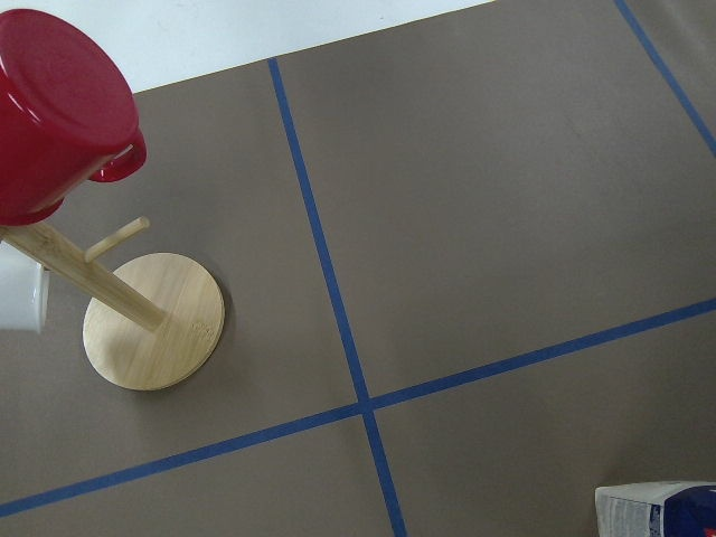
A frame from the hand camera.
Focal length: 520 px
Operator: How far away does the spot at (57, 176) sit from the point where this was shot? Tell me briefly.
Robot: Roughly 0.220 m.
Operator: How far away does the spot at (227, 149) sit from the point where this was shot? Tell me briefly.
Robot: Roughly 0.537 m.
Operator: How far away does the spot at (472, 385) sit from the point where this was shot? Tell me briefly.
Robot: Roughly 0.434 m.
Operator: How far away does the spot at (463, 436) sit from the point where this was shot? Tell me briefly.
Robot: Roughly 0.419 m.
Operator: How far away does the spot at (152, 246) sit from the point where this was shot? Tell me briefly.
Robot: Roughly 0.501 m.
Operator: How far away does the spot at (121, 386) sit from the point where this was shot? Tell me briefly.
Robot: Roughly 0.441 m.
